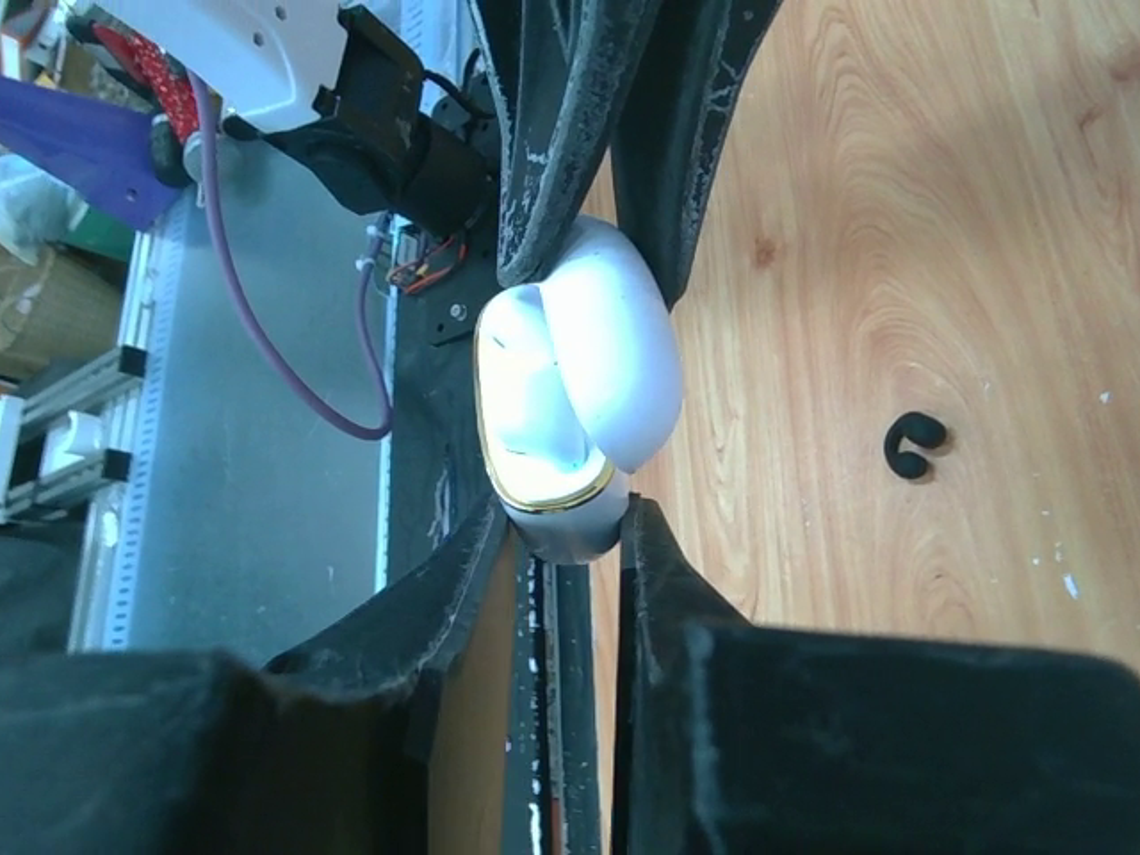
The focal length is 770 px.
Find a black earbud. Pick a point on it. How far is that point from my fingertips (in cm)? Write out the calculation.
Where the fingertips would meet: at (558, 516), depth ~ 14.9 cm
Black earbud: at (920, 428), depth ~ 30.4 cm
Ahead = object depth - fingertip depth = 30.4 - 14.9 = 15.5 cm
Right of the fingertips ~ 13.8 cm
Down from the fingertips ~ -1.6 cm
Straight-line distance = sqrt(ahead**2 + right**2 + down**2) = sqrt(15.5**2 + 13.8**2 + (-1.6)**2) = 20.8 cm
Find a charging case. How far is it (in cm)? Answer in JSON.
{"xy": [578, 355], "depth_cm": 11.3}
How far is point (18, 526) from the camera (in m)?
0.862
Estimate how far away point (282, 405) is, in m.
0.608
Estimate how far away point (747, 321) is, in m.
0.377
